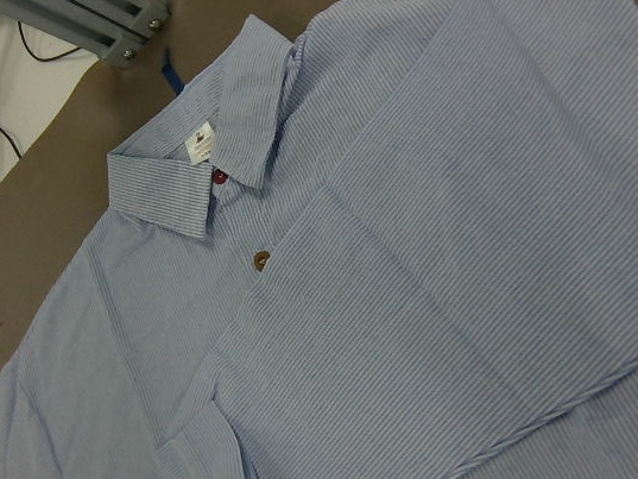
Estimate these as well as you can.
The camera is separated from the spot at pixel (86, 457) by 44.2 cm.
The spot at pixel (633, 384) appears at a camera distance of 25.4 cm.
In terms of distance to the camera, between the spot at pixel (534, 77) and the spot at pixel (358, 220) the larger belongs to the spot at pixel (358, 220).
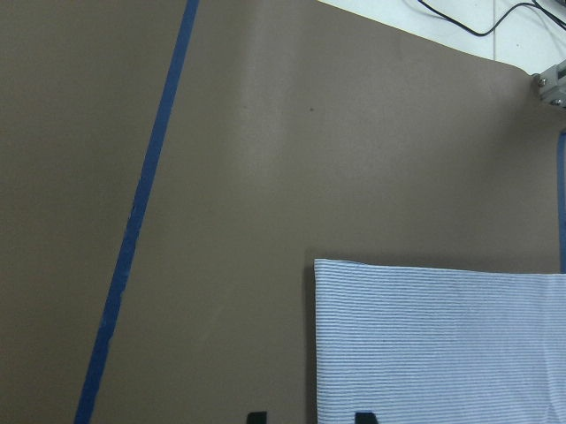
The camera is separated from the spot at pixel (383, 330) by 33.1 cm.
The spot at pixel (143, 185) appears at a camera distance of 30.7 cm.
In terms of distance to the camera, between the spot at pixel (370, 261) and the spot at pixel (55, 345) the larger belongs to the spot at pixel (370, 261).
